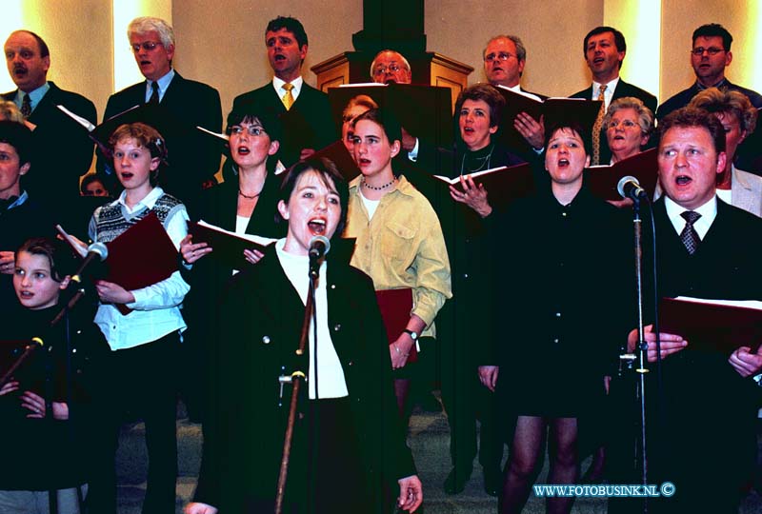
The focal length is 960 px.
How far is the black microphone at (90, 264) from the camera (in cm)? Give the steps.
Edges: (99, 242), (82, 282)
Real size across the view ≈ 13.3 cm
Size in pixels = √((99 − 82)² + (282 − 242)²) = 43 px
Distance from the camera = focal length × real size / size in pixels = 960 × 13.3 / 43 = 296.9 cm
